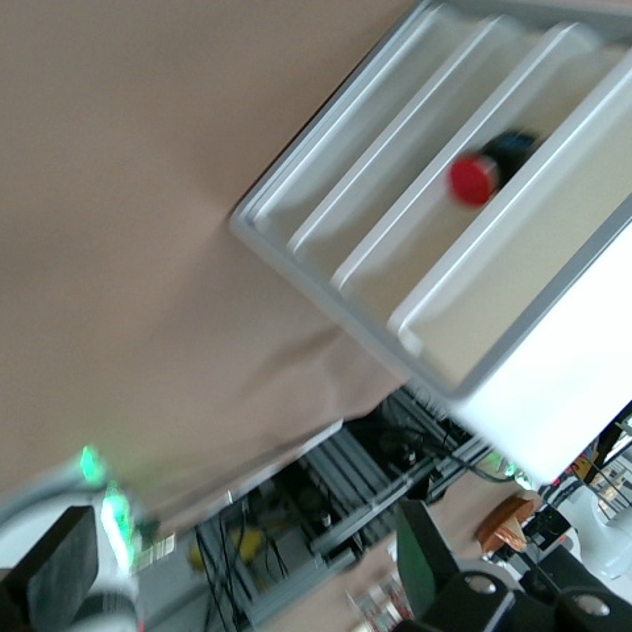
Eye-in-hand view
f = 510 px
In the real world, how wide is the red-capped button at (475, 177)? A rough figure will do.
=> 0.04 metres or so.
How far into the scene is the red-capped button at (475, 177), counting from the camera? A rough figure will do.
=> Roughly 0.38 metres from the viewpoint.
